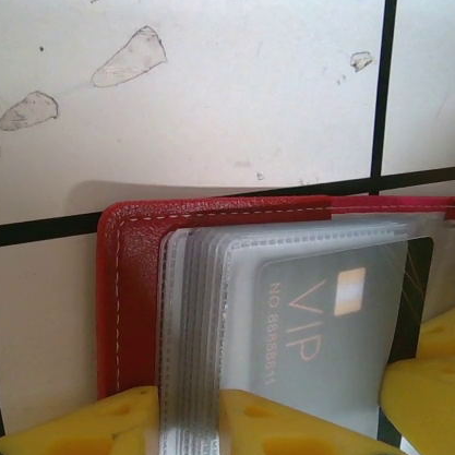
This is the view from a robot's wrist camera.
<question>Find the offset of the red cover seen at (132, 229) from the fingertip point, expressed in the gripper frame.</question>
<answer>0.011 meters left, 0.039 meters up and 0.008 meters forward to reach the red cover.</answer>
